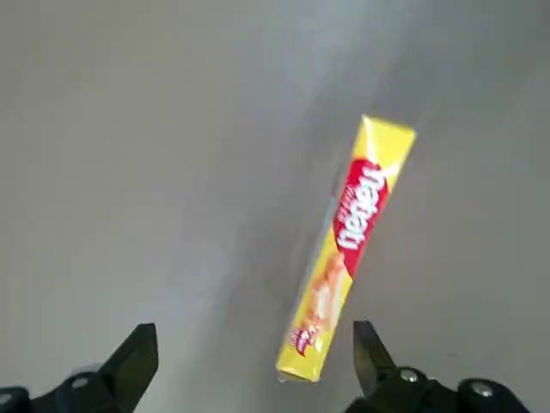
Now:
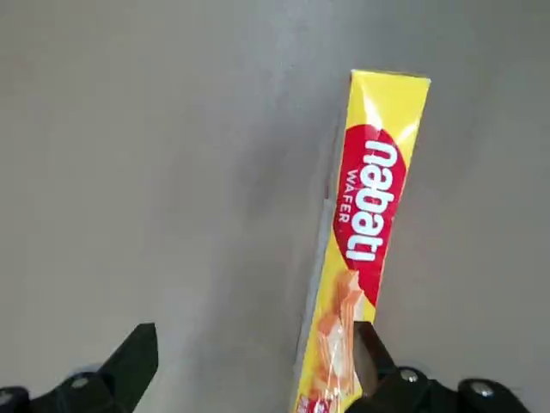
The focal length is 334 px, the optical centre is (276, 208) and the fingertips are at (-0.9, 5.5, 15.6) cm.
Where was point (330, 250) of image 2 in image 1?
[328, 237]
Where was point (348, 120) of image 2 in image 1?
[354, 151]
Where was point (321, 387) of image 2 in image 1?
[308, 323]
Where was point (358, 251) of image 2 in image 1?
[347, 241]
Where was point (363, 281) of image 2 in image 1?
[347, 261]
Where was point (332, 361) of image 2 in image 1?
[318, 308]
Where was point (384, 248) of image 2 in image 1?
[365, 242]
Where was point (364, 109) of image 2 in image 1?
[366, 146]
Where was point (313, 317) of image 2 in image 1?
[309, 279]
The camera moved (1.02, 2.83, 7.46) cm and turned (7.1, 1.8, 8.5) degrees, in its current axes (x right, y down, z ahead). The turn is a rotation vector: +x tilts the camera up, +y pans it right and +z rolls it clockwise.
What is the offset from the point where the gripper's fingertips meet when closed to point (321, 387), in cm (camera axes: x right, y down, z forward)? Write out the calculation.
Same point in image 1: (308, 323)
Lens distortion: small, but the point shifts too little to triangulate reliably
Depth ≈ 15.7 cm
Right of the camera = (x - centre x) · depth / focal length = (321 - 276) · 15.7 / 334 = 2.1 cm
Down from the camera = (y - centre y) · depth / focal length = (387 - 208) · 15.7 / 334 = 8.4 cm
From the fingertips = (right, down, depth) - fingertips = (2.1, 8.4, 15.7) - (-0.9, 5.5, 15.6) = (3.0, 2.9, 0.1) cm
Would the fingertips close on that exact spot? no
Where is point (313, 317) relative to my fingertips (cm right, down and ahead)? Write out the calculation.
Same point in image 1: (309, 279)
Lens distortion: small
Without the rotation = (309, 279) rotated by (-7.1, -1.8, -8.5) degrees = (313, 318)
Shift in y = 318 - 317 = 1 px, too small to triangulate
Depth ≈ 16.0 cm
Right of the camera = (x - centre x) · depth / focal length = (313 - 276) · 16.0 / 334 = 1.8 cm
Down from the camera = (y - centre y) · depth / focal length = (317 - 208) · 16.0 / 334 = 5.2 cm
From the fingertips = (right, down, depth) - fingertips = (1.8, 5.2, 16.0) - (-0.9, 5.5, 15.6) = (2.7, -0.3, 0.4) cm
Would the fingertips close on that exact spot? maybe
